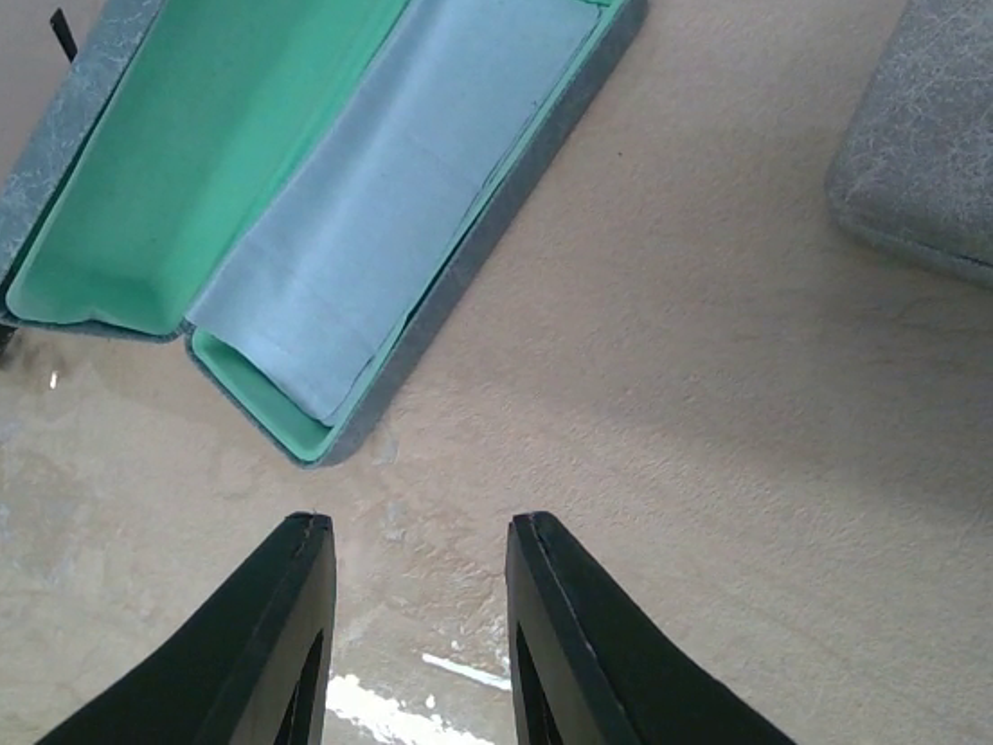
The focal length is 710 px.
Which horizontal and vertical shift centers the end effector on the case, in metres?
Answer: 0.028m to the left and 0.041m up
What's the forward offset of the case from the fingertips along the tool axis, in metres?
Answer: ~0.149m
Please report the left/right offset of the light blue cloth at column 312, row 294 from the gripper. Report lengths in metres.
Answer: 0.035m to the left
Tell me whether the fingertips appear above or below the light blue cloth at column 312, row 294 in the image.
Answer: below
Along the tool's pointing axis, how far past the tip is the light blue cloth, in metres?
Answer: ~0.125m
